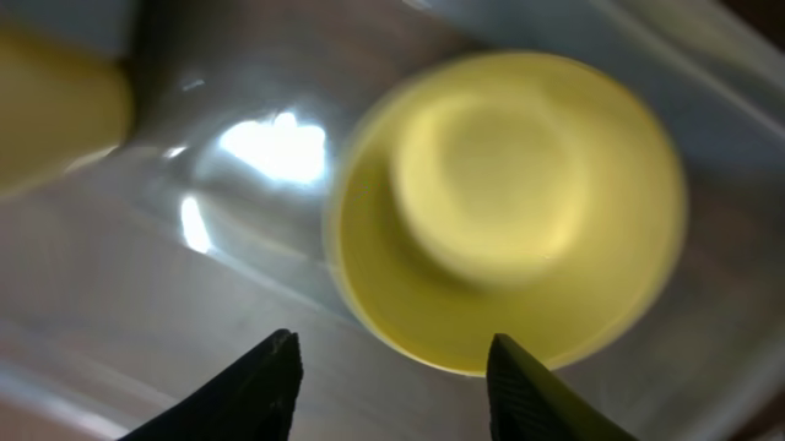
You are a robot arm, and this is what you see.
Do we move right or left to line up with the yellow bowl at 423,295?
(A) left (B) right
B

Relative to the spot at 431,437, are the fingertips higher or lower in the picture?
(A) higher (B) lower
A

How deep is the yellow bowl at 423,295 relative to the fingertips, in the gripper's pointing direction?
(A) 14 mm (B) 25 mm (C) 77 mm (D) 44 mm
C

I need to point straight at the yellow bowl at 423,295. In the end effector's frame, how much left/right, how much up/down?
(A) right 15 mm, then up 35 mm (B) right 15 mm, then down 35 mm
B

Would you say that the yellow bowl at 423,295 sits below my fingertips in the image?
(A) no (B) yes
A

